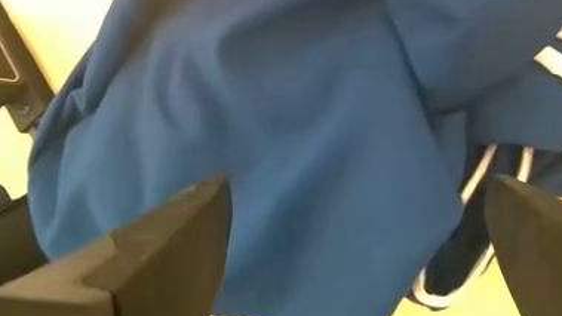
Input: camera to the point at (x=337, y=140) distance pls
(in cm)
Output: Roughly 14.2 cm.
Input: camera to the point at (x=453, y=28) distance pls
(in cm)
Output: Roughly 11.3 cm.
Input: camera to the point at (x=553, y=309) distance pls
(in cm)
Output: Roughly 8.1 cm.
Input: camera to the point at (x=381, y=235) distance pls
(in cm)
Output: Roughly 14.3 cm.
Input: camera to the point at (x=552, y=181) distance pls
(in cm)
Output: Roughly 19.2 cm.
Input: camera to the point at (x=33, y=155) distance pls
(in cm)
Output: Roughly 20.4 cm.
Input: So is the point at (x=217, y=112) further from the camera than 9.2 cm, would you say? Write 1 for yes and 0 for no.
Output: 1
